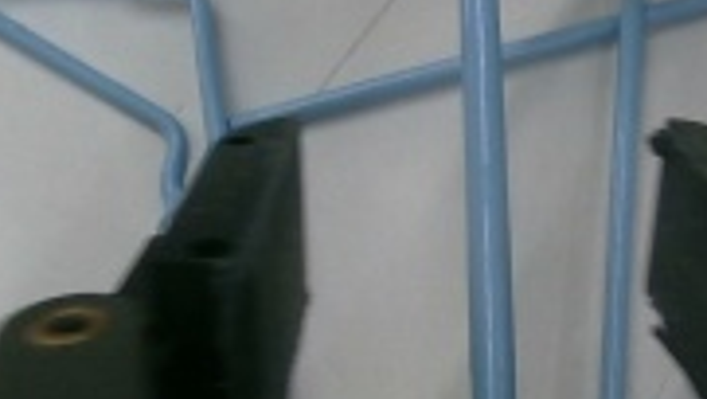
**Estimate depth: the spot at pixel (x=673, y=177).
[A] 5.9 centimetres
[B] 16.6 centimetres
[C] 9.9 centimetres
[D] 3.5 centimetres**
C

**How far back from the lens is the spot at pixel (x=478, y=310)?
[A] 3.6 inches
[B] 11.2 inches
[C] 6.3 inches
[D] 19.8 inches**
C

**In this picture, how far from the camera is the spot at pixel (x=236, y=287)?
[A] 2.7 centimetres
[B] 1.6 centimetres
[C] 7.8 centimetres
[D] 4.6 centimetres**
C

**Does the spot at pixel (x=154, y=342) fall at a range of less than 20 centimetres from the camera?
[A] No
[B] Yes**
B

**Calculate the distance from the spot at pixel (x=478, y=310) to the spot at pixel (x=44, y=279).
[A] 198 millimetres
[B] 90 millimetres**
B

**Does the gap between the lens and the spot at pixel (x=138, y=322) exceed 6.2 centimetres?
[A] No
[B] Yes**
B

